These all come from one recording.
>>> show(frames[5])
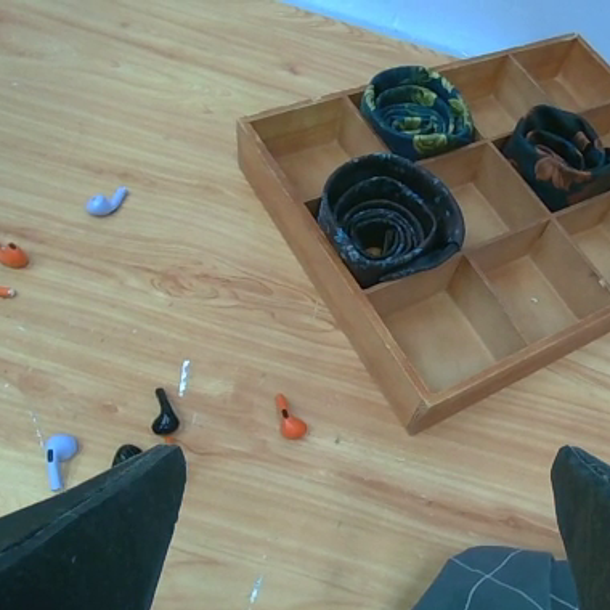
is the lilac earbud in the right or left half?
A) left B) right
A
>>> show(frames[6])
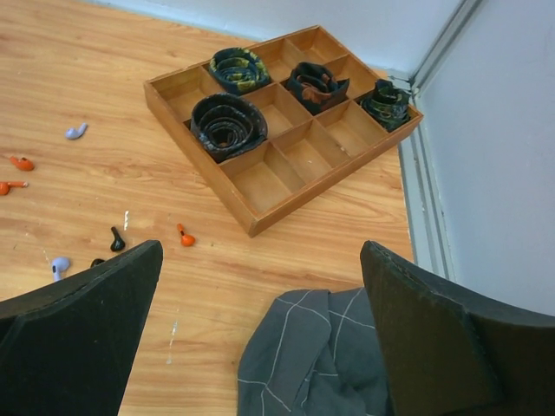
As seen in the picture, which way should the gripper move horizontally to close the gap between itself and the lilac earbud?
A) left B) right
A
